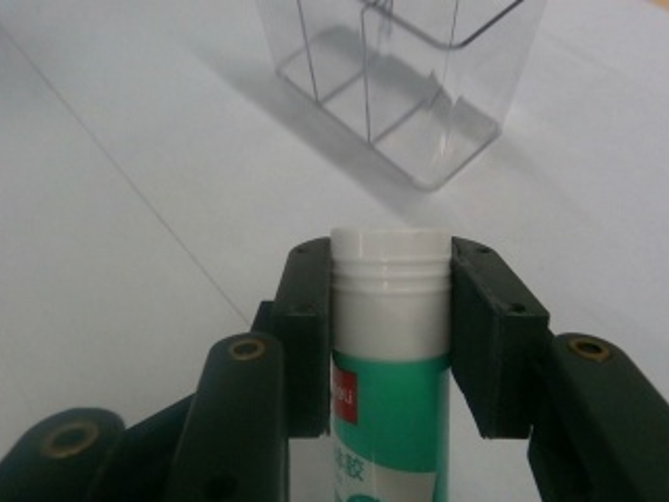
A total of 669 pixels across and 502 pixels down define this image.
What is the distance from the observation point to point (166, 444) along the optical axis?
0.066m

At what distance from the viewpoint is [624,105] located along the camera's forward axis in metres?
0.239

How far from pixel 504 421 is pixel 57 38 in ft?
1.163

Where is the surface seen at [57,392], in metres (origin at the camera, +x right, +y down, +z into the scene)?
(-0.120, 0.061, 0.199)

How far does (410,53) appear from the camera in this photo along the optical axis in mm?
168

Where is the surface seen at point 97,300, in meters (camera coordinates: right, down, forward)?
(-0.111, 0.023, 0.216)

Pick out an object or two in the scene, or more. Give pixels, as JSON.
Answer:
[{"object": "glue stick", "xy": [389, 346]}, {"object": "clear box", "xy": [398, 84]}]

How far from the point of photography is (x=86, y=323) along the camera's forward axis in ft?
0.694

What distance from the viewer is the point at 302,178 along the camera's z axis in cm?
23.6

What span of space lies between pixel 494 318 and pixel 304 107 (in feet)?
0.701

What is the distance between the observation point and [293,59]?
0.809ft

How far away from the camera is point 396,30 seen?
16.7cm

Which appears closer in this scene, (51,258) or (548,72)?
(51,258)

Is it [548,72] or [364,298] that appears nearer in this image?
[364,298]

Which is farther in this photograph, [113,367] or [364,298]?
[113,367]

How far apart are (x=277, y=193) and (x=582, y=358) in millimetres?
185

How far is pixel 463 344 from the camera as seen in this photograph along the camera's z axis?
85mm

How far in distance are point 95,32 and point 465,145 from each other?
0.257 metres
